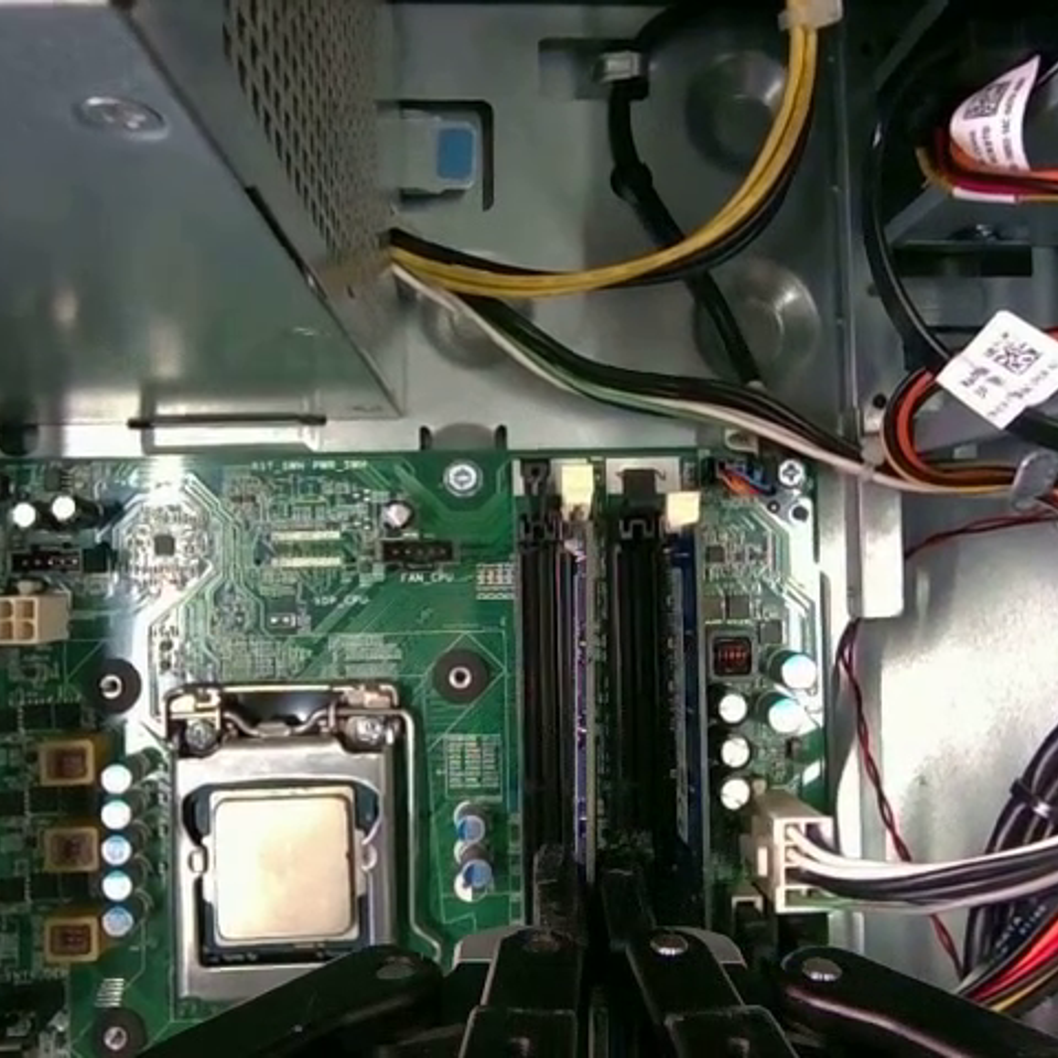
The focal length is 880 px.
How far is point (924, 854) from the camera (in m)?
0.21
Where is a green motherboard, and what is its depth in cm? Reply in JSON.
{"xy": [188, 726], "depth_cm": 18.6}
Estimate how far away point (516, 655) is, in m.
0.19
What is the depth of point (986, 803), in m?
0.21
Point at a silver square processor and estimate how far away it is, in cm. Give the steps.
Pixel: (281, 887)
Endpoints: (279, 789), (283, 941)
Span in pixels = sqrt((283 - 279)**2 + (941 - 789)**2) = 152 px
Actual span ~ 3.2 cm
Depth = focal length * actual span / span in pixels = 880 * 3.2 / 152 = 18.5 cm
